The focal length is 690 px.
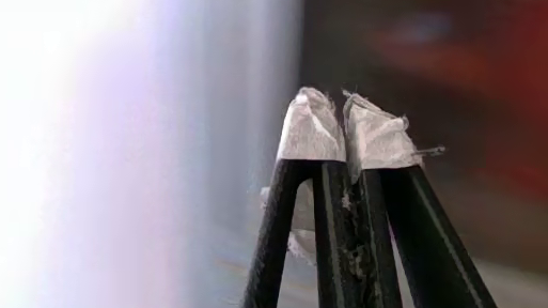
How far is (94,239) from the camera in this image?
89.5 centimetres

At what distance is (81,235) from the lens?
2.947ft

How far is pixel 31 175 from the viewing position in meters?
0.863

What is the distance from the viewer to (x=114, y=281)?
93.2 centimetres

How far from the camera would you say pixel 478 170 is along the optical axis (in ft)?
1.439

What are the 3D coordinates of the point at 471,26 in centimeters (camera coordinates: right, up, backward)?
(11.3, 7.4, -39.6)

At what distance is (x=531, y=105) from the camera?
40.4 centimetres

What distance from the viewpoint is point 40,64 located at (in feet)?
2.470

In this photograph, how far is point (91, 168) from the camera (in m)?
0.818

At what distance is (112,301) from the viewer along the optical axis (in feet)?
3.155
